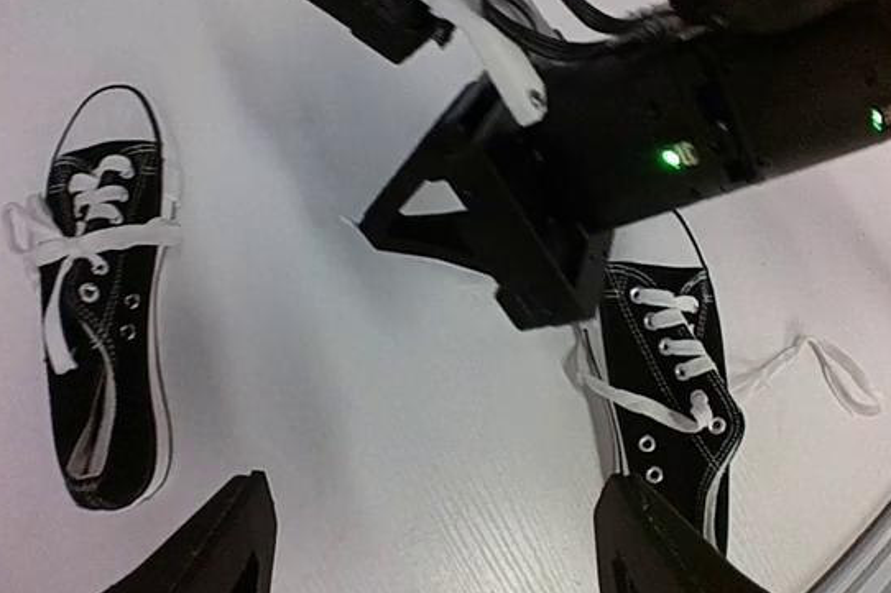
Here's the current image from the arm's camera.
- forward gap from the fingertips along the gripper's axis to the shoe near x=92, y=237: 0.143 m
- the long white cloth shoelace near x=35, y=237 range from camera: 0.229 m
- fingertip-to-shoe near x=92, y=237 lateral offset: left 0.168 m
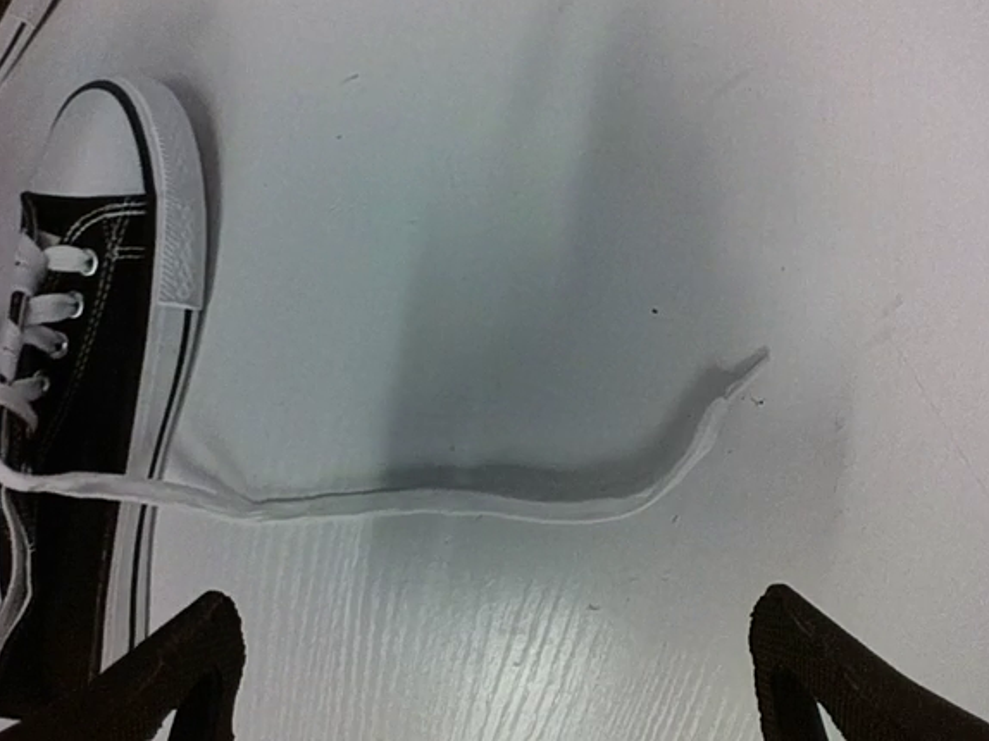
- forward gap from the fingertips along the gripper's axis to the shoe near x=83, y=392: 0.081 m
- fingertip-to-shoe near x=83, y=392 lateral offset: left 0.145 m
